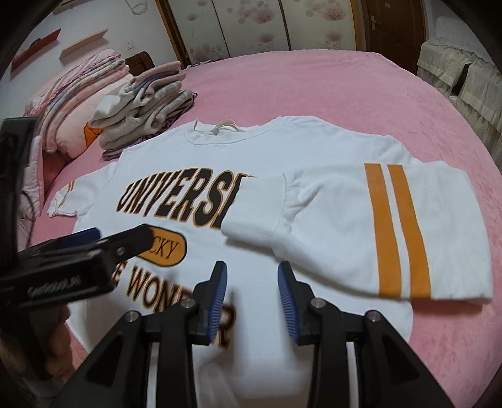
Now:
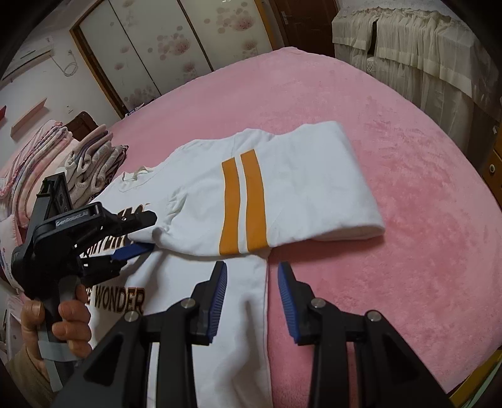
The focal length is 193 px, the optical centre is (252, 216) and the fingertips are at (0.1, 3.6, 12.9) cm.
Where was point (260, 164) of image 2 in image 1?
[410, 189]
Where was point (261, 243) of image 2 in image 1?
[425, 294]
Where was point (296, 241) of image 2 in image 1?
[452, 299]
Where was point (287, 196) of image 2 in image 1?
[441, 243]
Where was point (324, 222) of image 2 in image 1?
[472, 287]
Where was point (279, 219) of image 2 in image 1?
[440, 270]
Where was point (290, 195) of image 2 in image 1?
[444, 243]
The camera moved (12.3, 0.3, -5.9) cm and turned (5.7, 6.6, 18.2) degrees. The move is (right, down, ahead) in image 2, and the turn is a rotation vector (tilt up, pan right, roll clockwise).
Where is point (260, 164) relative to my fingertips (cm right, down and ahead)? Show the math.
In image 1: (410, 189)
Lens distortion: too large to triangulate
Depth ≈ 23.3 cm
Right of the camera = (x − centre x) × depth / focal length = (260 − 252) × 23.3 / 193 = 1.0 cm
Down from the camera = (y − centre y) × depth / focal length = (164 − 216) × 23.3 / 193 = -6.3 cm
Offset = (right, down, depth) − fingertips = (1.0, -6.3, 23.3) − (0.1, 3.6, 12.9) = (0.9, -9.9, 10.4) cm
Between the fingers? no
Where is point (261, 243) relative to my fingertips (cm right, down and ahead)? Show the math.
In image 1: (425, 294)
Lens distortion: too large to triangulate
Depth ≈ 16.6 cm
Right of the camera = (x − centre x) × depth / focal length = (261 − 252) × 16.6 / 193 = 0.8 cm
Down from the camera = (y − centre y) × depth / focal length = (243 − 216) × 16.6 / 193 = 2.3 cm
Offset = (right, down, depth) − fingertips = (0.8, 2.3, 16.6) − (0.1, 3.6, 12.9) = (0.7, -1.3, 3.7) cm
Between the fingers? no
